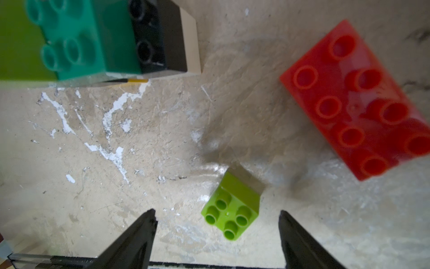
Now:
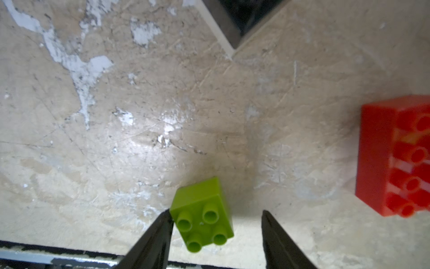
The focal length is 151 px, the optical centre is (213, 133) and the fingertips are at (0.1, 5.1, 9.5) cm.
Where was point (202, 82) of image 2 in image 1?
[161, 133]
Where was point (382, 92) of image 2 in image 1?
[290, 54]
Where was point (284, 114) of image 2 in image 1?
[217, 125]
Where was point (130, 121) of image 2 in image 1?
[143, 174]
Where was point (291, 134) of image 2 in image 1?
[233, 136]
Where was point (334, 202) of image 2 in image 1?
[321, 179]
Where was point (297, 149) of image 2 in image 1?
[246, 145]
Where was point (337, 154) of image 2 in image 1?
[287, 132]
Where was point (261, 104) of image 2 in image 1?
[198, 127]
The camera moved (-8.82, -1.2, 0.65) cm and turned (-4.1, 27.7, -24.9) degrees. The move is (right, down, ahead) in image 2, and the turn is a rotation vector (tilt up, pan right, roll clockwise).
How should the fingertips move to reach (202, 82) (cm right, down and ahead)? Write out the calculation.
In image 1: (161, 133)
Lens distortion: small
Corrected for the turn = (161, 133) rotated by (4.1, -27.7, 24.9) degrees = (65, 70)
Parallax in x = 65 - 202 = -137 px
Pixels from centre = 65 - 213 = -148 px
Depth = (focal length * move right - pixels from centre * move ahead) / parallax = (151 * (-8.82) - (-148) * 0.65) / (-137) = (-1331.82 - (-96.2)) / (-137) = -1235.62 / (-137) = 9.0 cm
Right of the camera ~ -0.7 cm
Down from the camera ~ -2.8 cm
Offset = (right, down, depth) - fingertips = (-0.7, -2.8, 9.0) - (0.1, 5.1, 9.5) = (-0.8, -7.9, -0.5) cm
Between the fingers? no
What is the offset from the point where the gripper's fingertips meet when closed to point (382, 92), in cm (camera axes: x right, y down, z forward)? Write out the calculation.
In image 1: (290, 54)
Lens distortion: small
Corrected for the turn = (290, 54) rotated by (4.1, -27.7, 24.9) degrees = (238, 74)
Parallax in x = 238 - 382 = -144 px
Pixels from centre = 238 - 213 = 25 px
Depth = (focal length * move right - pixels from centre * move ahead) / parallax = (151 * (-8.82) - 25 * 0.65) / (-144) = (-1331.82 - 16.25) / (-144) = -1348.07 / (-144) = 9.4 cm
Right of the camera = (x - centre x) * depth / focal length = (382 - 213) * 9.4 / 151 = 10.5 cm
Down from the camera = (y - centre y) * depth / focal length = (92 - 133) * 9.4 / 151 = -2.6 cm
Offset = (right, down, depth) - fingertips = (10.5, -2.6, 9.4) - (0.1, 5.1, 9.5) = (10.4, -7.7, -0.1) cm
Between the fingers? no
